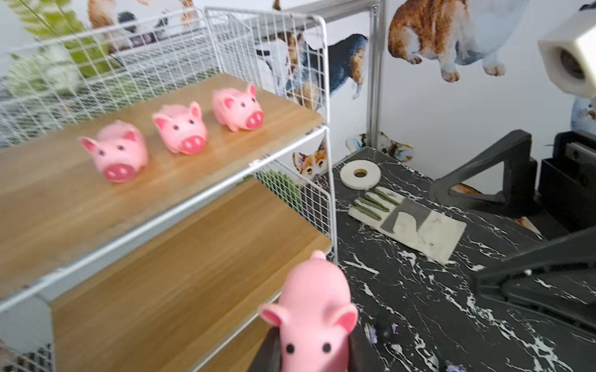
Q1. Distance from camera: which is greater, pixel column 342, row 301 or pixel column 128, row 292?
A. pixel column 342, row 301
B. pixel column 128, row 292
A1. B

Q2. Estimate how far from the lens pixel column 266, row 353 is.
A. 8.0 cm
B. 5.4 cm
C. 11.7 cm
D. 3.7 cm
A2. A

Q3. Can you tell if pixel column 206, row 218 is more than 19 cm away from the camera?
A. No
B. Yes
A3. B

